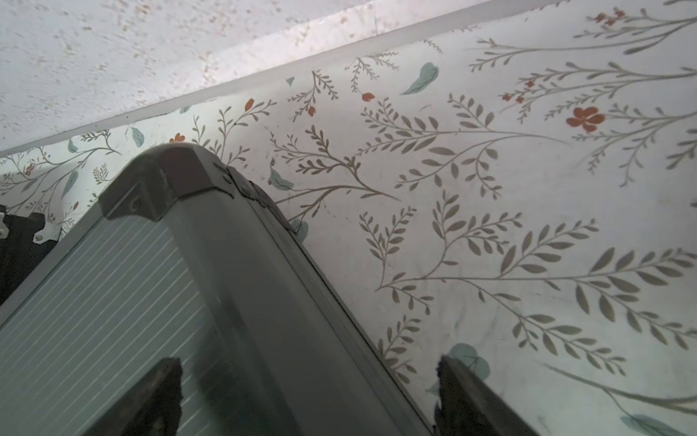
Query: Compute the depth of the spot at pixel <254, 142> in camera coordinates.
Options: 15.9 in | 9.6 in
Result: 9.6 in
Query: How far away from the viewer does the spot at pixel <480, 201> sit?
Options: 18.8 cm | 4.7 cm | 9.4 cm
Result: 18.8 cm
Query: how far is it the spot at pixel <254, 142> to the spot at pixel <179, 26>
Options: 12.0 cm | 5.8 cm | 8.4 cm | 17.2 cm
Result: 12.0 cm
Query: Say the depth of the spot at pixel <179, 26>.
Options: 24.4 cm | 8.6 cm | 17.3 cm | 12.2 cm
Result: 24.4 cm
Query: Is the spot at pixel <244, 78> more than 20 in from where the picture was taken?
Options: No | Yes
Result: No
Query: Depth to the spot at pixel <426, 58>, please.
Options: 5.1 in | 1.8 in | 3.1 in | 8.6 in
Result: 8.6 in
